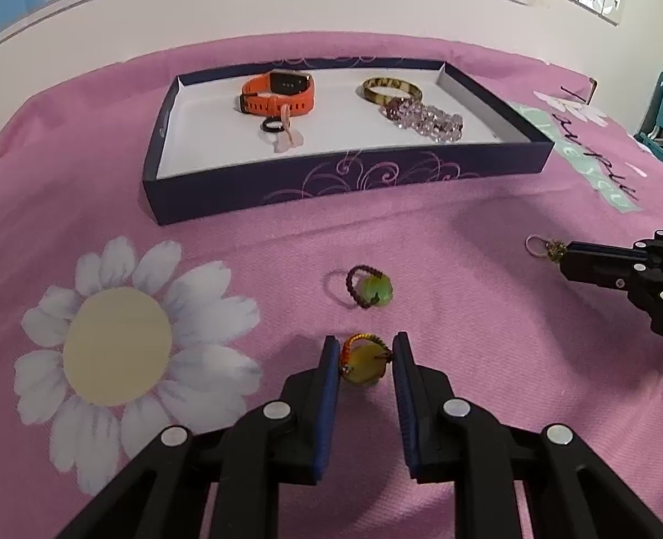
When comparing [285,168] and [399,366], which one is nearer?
[399,366]

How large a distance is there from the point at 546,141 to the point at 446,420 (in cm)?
26.5

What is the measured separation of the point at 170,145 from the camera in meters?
0.235

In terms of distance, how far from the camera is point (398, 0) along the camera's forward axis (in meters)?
0.338

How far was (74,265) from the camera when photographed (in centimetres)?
16.1

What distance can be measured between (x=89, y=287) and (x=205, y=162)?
0.390 feet

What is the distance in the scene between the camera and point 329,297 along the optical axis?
0.523 ft

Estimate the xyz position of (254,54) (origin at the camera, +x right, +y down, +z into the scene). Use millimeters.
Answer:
(-96, -250, 337)

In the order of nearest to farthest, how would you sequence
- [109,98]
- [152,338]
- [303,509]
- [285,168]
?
[303,509]
[152,338]
[285,168]
[109,98]

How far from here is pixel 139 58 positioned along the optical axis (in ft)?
0.985

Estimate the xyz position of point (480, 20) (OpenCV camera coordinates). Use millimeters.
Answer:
(215, -375, 374)

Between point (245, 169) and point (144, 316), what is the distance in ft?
0.304

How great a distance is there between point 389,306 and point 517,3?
54.0 centimetres

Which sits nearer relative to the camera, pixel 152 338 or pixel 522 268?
pixel 152 338

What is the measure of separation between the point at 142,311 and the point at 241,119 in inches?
7.38

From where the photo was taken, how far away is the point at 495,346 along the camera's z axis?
0.473 feet

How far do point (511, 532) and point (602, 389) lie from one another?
0.140 metres

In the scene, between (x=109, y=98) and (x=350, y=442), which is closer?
(x=350, y=442)

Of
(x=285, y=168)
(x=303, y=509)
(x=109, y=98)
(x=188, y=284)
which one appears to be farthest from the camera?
(x=109, y=98)

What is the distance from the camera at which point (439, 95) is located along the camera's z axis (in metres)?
0.328

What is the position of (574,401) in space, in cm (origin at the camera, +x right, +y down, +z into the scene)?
(11.3, 6.5, 12.3)

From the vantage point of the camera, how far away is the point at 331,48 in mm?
356

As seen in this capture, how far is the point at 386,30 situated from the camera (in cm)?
37.1
